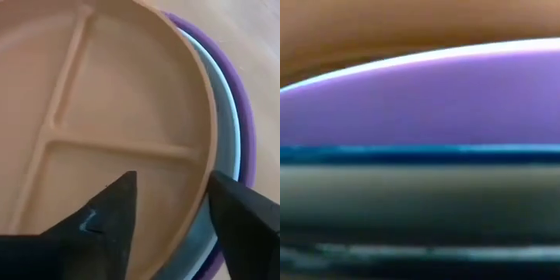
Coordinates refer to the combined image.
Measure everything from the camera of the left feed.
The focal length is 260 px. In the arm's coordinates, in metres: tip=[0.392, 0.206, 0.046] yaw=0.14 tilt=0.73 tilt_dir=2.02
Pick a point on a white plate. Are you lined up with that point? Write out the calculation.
White plate: pixel (227, 140)
Where the gripper would land if lowered vertically: (187, 187)
Offset right in the image ≈ 0.022 m
Offset up in the image ≈ 0.024 m
Image right, in the arm's axes = (cos(yaw), sin(yaw)) = (cos(0.14), sin(0.14)) = (0.990, 0.140)
Image up, in the arm's axes = (-sin(yaw), cos(yaw)) = (-0.140, 0.990)
Move = offset right × image right + offset up × image up = 0.022 × (0.990, 0.140) + 0.024 × (-0.140, 0.990) = (0.018, 0.027) m
Target = tip + move = (0.392, 0.206) + (0.018, 0.027) = (0.410, 0.233) m
Length of the move = √(0.018² + 0.027²) = 0.032 m
Lined up (within 0.02 m)? 0.032 ≥ 0.02, so no
